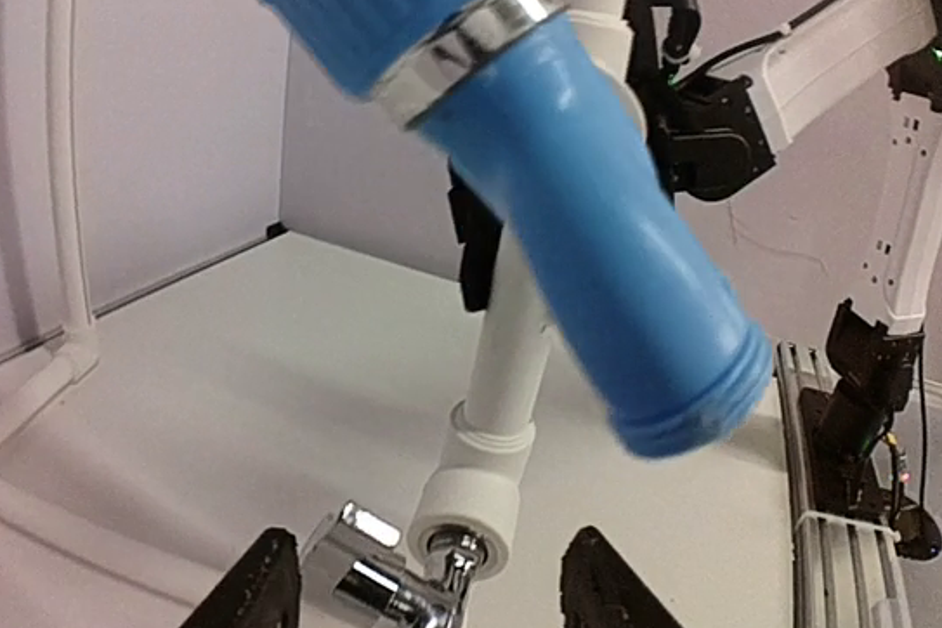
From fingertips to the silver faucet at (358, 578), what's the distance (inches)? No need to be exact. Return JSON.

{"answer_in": 3}

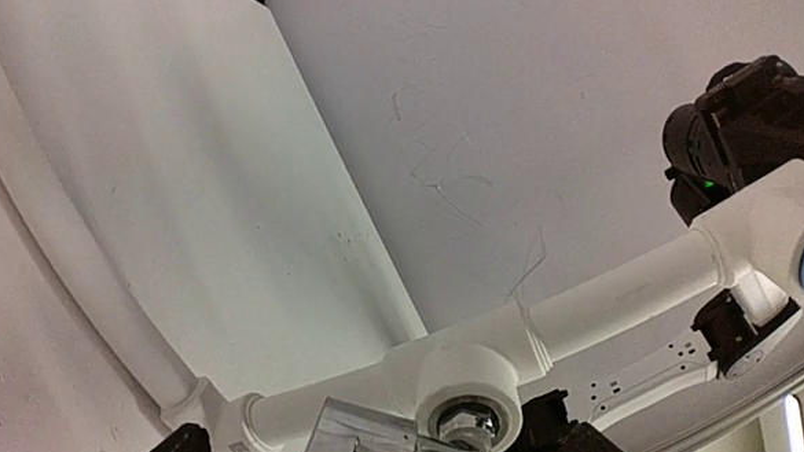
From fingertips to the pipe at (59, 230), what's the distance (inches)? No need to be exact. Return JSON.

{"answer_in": 7}

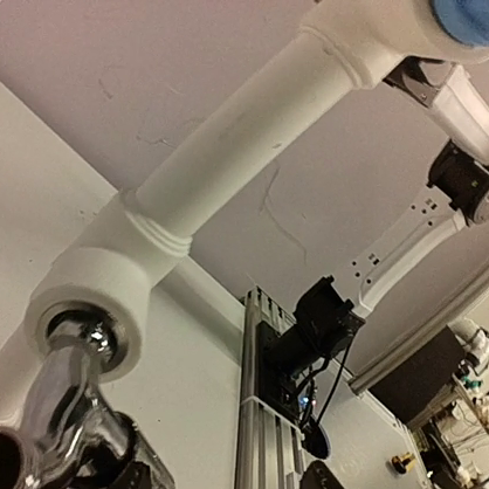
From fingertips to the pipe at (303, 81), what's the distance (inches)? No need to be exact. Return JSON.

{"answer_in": 4}

